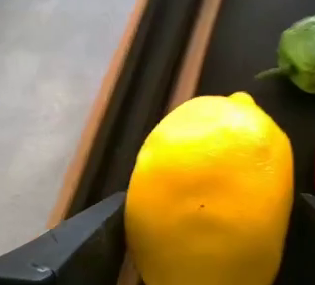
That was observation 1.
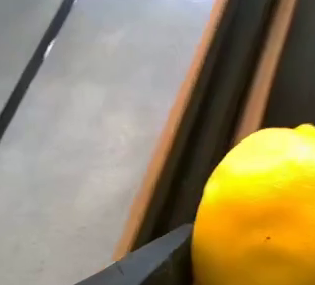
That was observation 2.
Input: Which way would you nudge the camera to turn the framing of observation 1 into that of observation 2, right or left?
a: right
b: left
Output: b
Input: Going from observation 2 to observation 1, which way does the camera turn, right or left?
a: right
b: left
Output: a
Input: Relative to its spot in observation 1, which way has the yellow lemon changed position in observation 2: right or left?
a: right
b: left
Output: a
